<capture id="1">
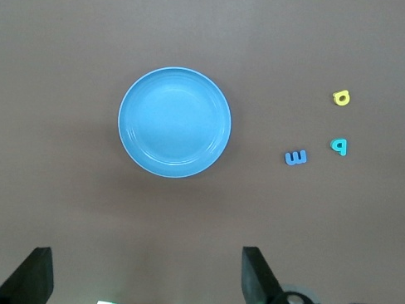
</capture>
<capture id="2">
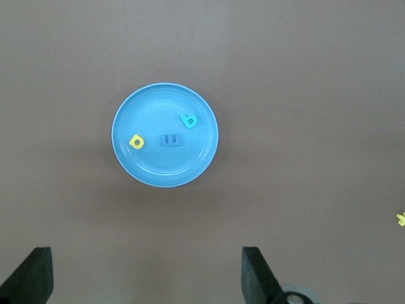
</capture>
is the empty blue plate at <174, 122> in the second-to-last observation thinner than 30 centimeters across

Yes

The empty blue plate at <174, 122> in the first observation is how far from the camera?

The depth is 58.4 centimeters.

